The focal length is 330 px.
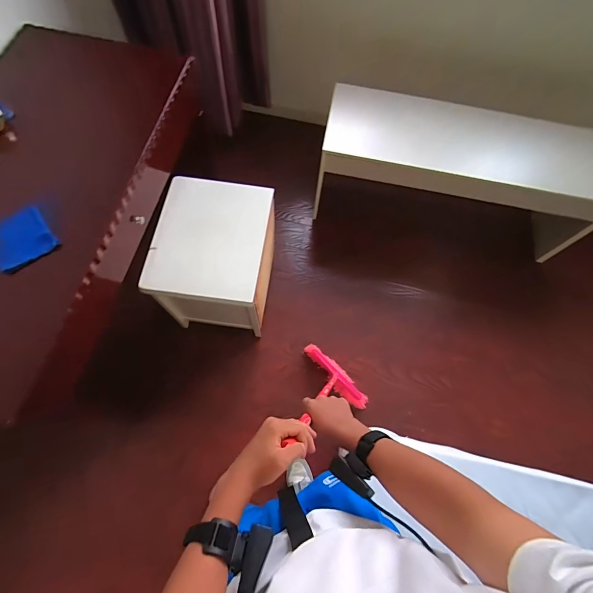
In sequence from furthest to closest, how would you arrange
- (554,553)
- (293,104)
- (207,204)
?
(293,104), (207,204), (554,553)

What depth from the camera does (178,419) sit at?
1373 millimetres

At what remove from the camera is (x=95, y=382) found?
130.5cm

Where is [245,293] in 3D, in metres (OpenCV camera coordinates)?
(-0.167, -0.011, 1.083)

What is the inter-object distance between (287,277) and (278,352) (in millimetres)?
397

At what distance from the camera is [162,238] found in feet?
3.76

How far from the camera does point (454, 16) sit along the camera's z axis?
1.41 meters

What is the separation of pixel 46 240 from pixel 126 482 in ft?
3.26

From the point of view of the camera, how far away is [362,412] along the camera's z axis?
143.6cm

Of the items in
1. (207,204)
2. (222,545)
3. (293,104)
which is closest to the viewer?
(222,545)

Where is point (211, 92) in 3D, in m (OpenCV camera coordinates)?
(-0.407, -0.976, 1.594)

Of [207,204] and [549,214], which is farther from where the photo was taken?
[549,214]

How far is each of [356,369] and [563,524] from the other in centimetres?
82.3

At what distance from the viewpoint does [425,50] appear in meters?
1.60

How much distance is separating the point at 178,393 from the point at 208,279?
0.58 metres

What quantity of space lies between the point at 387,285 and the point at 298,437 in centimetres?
126.3

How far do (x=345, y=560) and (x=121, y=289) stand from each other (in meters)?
1.27

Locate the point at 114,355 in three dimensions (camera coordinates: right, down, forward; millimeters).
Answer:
(-734, 237, 1341)

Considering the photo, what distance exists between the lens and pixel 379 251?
1.74 m

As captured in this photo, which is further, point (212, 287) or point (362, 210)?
point (362, 210)

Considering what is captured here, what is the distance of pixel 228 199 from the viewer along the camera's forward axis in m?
1.22

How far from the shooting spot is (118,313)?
1.34 metres

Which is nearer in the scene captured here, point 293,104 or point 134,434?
point 134,434
